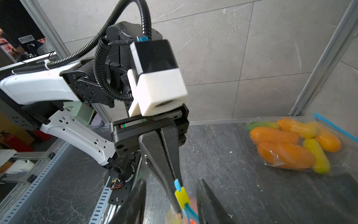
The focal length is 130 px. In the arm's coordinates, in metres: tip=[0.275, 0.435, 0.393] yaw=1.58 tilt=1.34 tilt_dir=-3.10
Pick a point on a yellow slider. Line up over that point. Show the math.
Yellow slider: at (182, 195)
Going straight down, the gripper lands at: (177, 199)
Error right in the image ≈ 0.004 m
Error up in the image ≈ 0.003 m
Image right, in the arm's axes = (cos(yaw), sin(yaw)) = (cos(1.58), sin(1.58)) = (-0.009, 1.000)
Image up, in the arm's axes = (-sin(yaw), cos(yaw)) = (-1.000, -0.009)
Move = error right · image right + error up · image up = 0.004 · (-0.009, 1.000) + 0.003 · (-1.000, -0.009) = (-0.003, 0.004) m
Goal = tip + move = (0.275, 0.435) + (-0.003, 0.004) = (0.272, 0.439) m
Length of the move = √((-0.003)² + 0.004²) = 0.005 m
Lined up already (within 0.02 m)? 0.005 < 0.02, so yes
